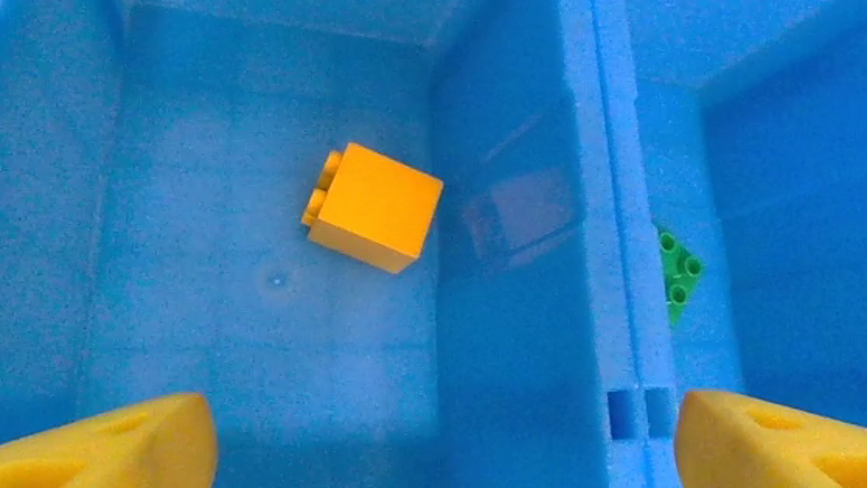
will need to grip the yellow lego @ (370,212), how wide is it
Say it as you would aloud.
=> Four centimetres
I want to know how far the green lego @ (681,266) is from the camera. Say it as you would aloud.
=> Twenty-seven centimetres
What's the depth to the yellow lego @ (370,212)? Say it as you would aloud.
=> Twenty-two centimetres
